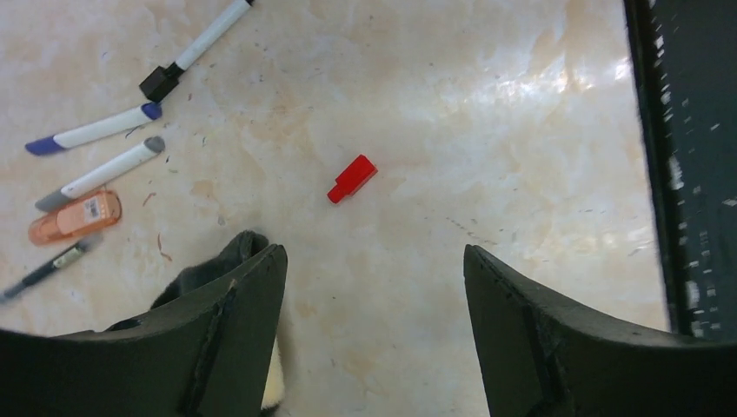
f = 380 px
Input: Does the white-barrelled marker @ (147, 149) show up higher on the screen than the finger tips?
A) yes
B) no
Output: A) yes
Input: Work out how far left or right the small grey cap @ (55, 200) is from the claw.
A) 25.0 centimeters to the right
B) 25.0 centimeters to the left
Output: B) 25.0 centimeters to the left
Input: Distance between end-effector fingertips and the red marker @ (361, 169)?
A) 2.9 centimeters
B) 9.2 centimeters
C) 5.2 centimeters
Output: B) 9.2 centimeters
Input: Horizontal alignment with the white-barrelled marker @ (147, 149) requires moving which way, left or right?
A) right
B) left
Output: B) left
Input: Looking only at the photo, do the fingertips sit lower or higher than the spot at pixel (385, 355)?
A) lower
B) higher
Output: B) higher
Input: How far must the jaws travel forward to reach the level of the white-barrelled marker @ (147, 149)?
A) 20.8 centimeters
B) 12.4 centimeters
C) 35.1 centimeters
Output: B) 12.4 centimeters
